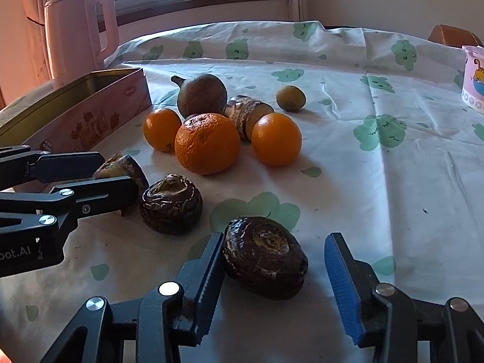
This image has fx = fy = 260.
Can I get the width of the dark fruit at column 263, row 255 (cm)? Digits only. 3.5
